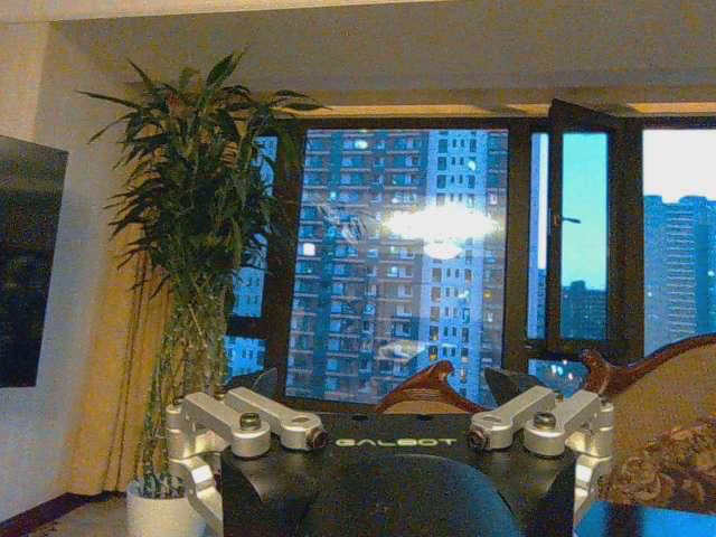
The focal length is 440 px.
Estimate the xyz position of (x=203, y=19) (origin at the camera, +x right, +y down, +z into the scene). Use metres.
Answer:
(-0.625, -1.025, 1.769)

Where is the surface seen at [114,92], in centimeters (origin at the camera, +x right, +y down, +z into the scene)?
(-121.8, -90.7, 219.6)

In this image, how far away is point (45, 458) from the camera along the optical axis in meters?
1.961

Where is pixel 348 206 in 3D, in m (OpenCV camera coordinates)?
(-0.057, -0.399, 2.628)

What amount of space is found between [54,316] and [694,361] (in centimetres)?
259.7

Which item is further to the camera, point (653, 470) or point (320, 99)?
point (320, 99)

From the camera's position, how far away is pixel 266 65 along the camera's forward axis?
207.9 centimetres

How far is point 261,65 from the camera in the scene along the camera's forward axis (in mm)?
2082

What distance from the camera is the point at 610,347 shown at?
2300mm

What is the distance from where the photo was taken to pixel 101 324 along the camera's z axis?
2199mm

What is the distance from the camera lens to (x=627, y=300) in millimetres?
2318

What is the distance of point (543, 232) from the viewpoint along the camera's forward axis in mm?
2458

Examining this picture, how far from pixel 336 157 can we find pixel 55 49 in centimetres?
142.4

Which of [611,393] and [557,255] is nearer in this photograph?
[611,393]

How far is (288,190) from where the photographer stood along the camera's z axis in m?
2.672

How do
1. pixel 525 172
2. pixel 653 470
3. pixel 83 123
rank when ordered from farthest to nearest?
pixel 525 172, pixel 83 123, pixel 653 470

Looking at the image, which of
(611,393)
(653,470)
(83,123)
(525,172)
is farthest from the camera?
(525,172)

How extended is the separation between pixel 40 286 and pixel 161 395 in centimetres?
60.0

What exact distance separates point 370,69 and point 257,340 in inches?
63.13

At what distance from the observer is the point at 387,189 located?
2.608 meters

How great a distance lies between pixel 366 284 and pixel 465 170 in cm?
88.1

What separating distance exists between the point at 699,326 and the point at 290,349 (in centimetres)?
221.4

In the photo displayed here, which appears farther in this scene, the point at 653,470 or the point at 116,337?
the point at 116,337
